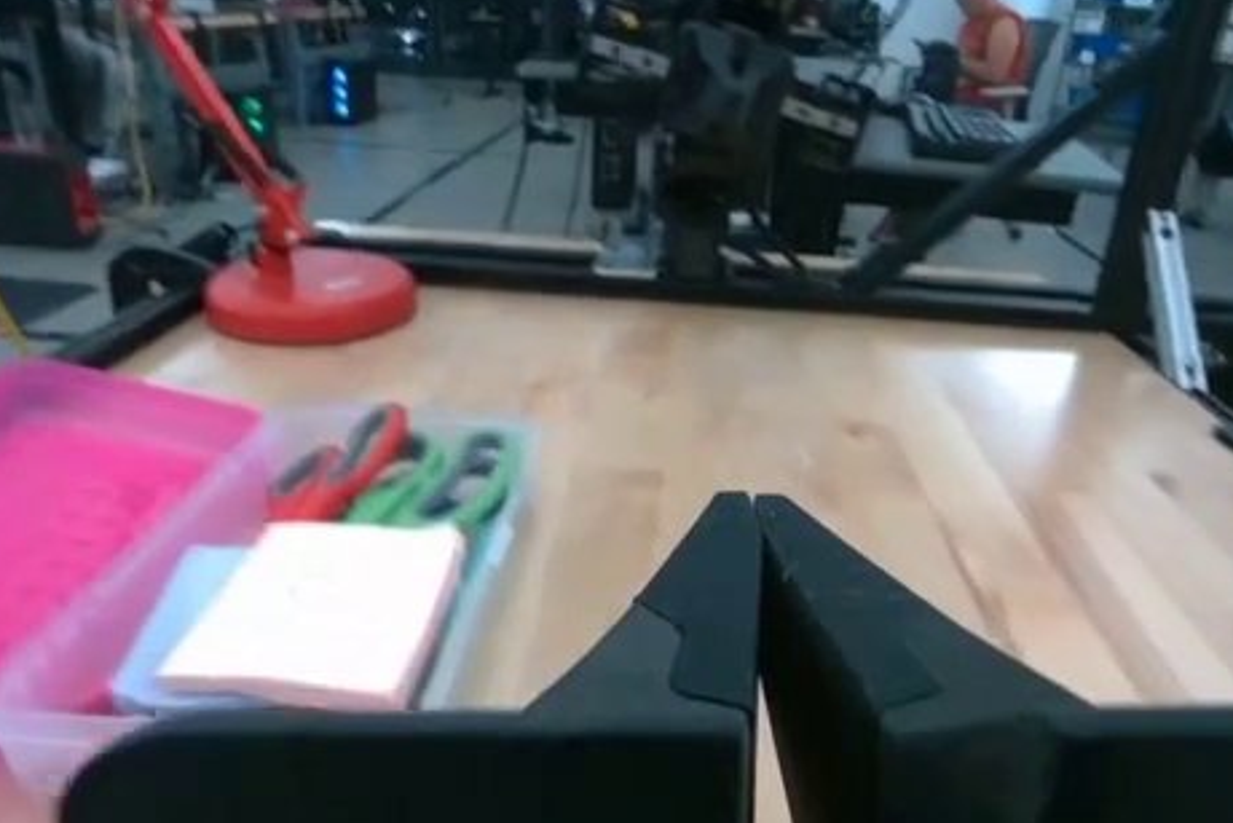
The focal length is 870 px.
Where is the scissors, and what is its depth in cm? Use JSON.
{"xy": [314, 489], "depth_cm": 36.4}
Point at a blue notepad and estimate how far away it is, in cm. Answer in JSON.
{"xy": [207, 564], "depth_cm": 31.7}
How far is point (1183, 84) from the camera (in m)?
0.647
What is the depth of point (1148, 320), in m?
0.708
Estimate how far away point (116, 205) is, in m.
3.847
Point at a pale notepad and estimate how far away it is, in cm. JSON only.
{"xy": [314, 631], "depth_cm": 27.7}
